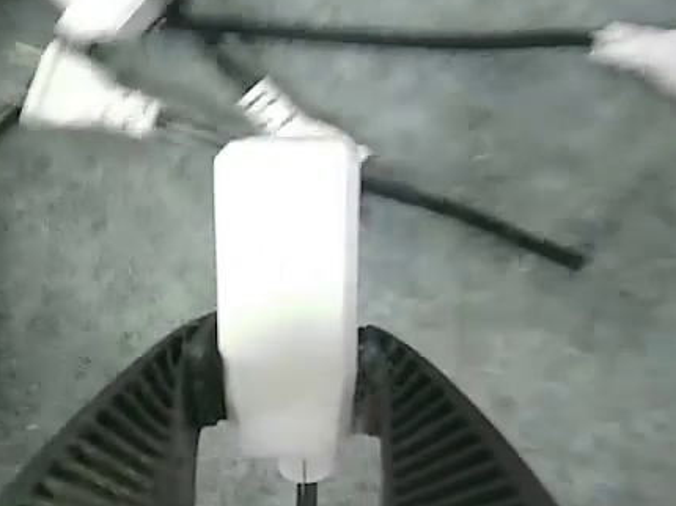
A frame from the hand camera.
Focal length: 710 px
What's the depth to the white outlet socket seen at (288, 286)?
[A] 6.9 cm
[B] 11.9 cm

B

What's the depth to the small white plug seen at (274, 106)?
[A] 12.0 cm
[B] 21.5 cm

B

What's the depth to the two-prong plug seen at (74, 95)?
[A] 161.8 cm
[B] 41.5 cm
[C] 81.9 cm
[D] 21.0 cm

D

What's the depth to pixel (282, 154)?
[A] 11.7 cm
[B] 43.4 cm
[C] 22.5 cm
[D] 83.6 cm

A

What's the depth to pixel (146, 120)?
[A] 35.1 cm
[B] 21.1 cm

B

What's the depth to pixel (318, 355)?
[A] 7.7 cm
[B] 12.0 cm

B

